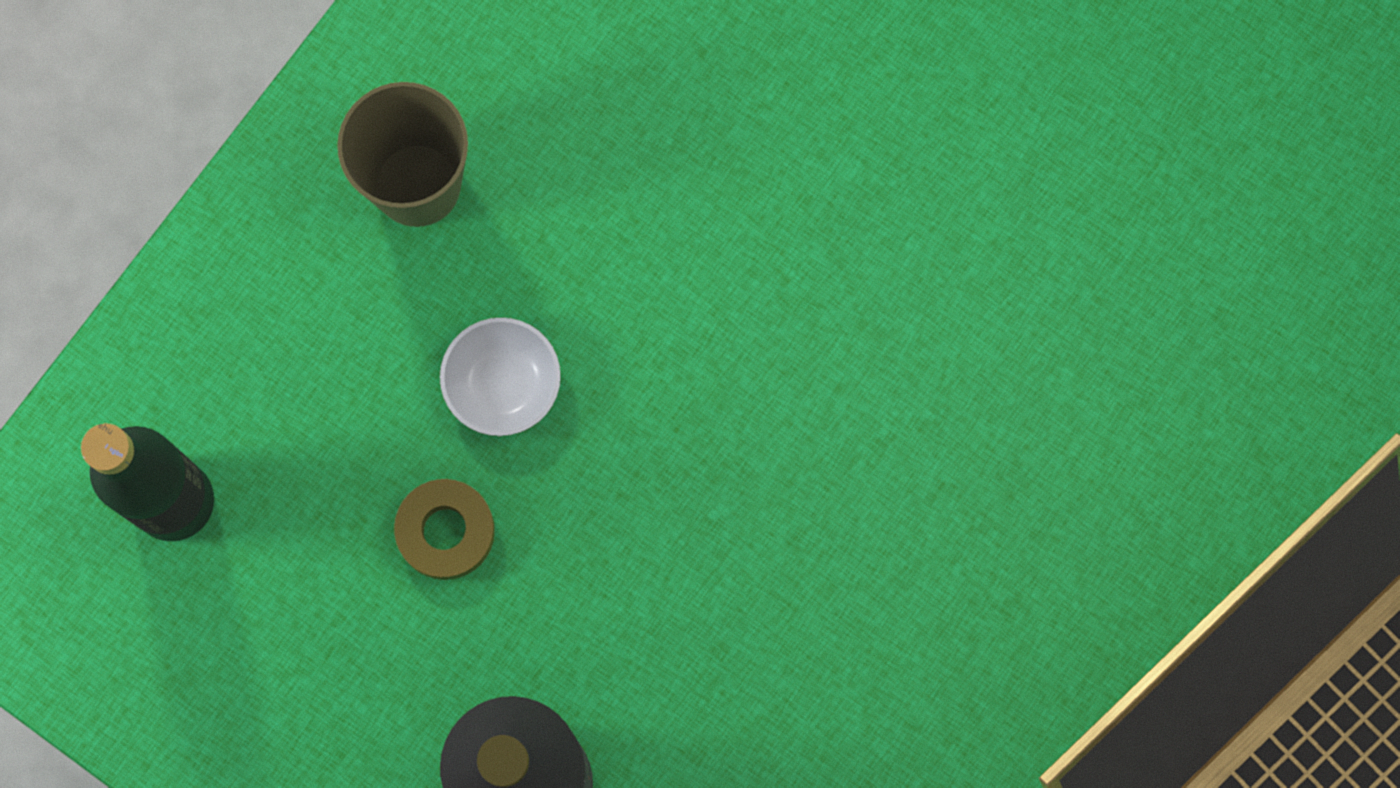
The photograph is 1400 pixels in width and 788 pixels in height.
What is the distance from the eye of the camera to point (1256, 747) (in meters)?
1.874

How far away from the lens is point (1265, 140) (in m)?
1.970

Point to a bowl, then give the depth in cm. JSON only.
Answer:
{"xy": [500, 376], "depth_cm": 192.8}

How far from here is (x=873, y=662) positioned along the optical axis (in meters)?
1.895

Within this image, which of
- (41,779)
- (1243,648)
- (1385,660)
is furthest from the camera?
(41,779)

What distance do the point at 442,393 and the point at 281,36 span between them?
1054 millimetres

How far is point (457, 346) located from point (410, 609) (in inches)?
7.56

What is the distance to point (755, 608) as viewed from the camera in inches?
74.88

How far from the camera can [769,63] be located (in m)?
1.978

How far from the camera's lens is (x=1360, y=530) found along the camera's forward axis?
1778mm

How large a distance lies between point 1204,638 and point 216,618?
2.288 feet

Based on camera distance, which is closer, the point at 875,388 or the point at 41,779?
the point at 875,388

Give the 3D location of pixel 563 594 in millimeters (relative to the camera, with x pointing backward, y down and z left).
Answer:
(-1903, 144, 98)

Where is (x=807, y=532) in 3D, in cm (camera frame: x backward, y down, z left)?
(-191.2, 10.0, -7.8)

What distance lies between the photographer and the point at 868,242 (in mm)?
1953

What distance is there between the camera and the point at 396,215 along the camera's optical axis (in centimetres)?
189.6

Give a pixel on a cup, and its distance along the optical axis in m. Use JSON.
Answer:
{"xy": [405, 151], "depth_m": 1.959}

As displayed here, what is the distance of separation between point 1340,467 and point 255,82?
1.388 metres

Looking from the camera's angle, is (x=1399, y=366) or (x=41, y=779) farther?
(x=41, y=779)
